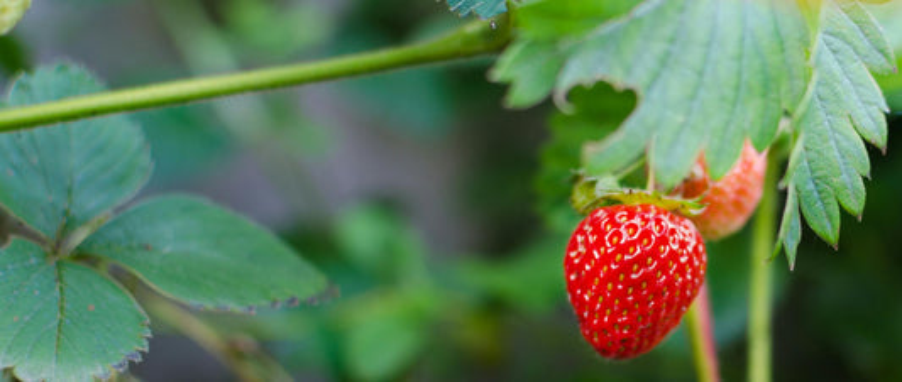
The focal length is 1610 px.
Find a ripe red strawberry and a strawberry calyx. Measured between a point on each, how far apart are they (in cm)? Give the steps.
Ripe red strawberry: pixel (632, 276), depth ≈ 34.1 cm
Strawberry calyx: pixel (620, 195), depth ≈ 34.6 cm
Offset across the image ≈ 1.7 cm
Depth offset = 34.6 - 34.1 = 0.5 cm
Straight-line distance = √(offset across the image² + depth offset²) = √(1.7² + 0.5²) = 1.8 cm
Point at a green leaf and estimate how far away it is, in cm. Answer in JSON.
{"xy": [205, 256], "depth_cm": 36.8}
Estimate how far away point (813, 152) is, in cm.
31.2
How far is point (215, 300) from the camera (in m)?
0.353
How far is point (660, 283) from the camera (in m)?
0.339
